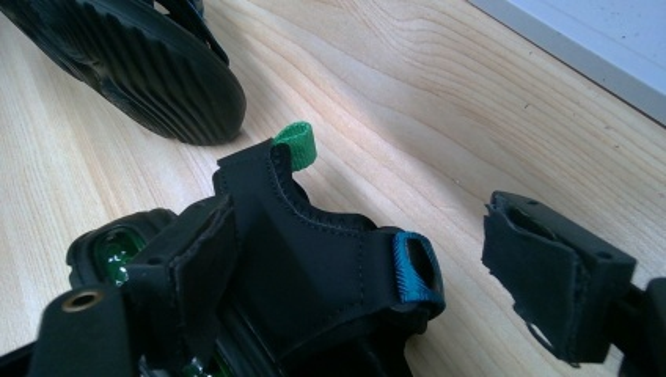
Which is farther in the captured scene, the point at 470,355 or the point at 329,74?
the point at 329,74

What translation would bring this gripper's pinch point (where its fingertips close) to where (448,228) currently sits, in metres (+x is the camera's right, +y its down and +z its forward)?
(0.040, 0.011, 0.032)

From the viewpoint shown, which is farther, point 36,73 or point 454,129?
point 36,73

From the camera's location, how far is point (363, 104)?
173 mm

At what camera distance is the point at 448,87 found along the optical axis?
0.541ft

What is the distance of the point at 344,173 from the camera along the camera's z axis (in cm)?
16.3

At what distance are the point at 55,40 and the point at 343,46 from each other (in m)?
0.132

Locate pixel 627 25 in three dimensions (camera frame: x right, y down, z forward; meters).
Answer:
(0.125, -0.069, 0.144)

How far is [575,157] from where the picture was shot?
0.141 metres

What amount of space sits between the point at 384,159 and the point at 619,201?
0.094 metres

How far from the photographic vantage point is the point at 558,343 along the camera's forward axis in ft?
0.225

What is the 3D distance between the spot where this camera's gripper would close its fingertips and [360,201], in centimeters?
4.5

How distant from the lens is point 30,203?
0.205 m

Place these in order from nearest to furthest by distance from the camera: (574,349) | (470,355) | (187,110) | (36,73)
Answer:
(574,349)
(470,355)
(187,110)
(36,73)

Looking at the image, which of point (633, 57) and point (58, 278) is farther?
point (58, 278)

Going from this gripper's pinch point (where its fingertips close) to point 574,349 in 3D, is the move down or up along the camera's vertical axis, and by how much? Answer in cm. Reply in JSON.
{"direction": "down", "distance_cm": 2.5}

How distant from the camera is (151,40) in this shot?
126mm

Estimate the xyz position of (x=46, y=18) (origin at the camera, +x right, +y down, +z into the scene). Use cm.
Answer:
(-11.0, -6.5, 13.1)

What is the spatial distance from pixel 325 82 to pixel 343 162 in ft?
0.158

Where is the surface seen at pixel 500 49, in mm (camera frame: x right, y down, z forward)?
(82, -67, 165)

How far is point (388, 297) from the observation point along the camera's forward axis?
0.088 m

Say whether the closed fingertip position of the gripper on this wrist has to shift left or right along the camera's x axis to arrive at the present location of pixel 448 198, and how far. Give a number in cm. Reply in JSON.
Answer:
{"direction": "right", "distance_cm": 4.2}

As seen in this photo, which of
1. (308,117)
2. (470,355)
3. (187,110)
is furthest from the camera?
(308,117)

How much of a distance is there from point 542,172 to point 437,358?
8.8 cm

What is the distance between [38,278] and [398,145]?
8.13 inches

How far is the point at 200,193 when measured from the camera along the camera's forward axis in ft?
0.588

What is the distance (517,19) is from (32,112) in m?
0.303
